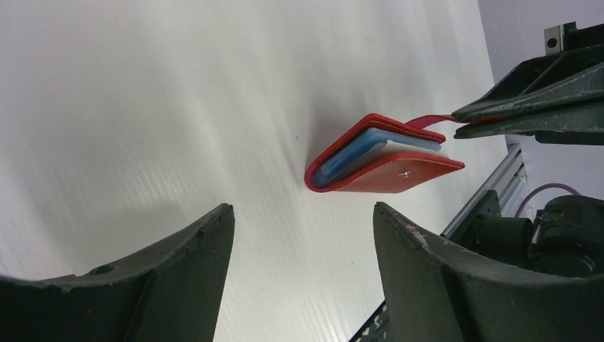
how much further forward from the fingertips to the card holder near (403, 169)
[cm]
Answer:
5.7 cm
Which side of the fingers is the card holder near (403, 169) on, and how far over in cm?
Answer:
right: 7.0 cm
